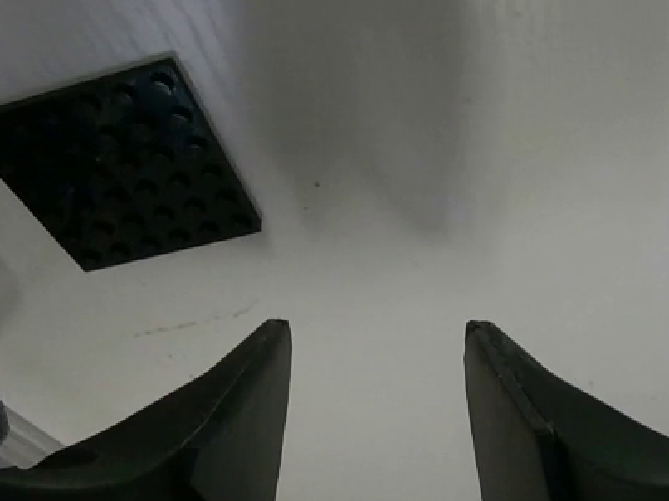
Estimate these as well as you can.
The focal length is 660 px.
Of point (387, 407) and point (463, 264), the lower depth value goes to point (463, 264).
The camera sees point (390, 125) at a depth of 0.138m.
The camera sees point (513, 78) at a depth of 0.130m.
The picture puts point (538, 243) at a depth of 0.166m.
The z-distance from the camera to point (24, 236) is 0.160m.
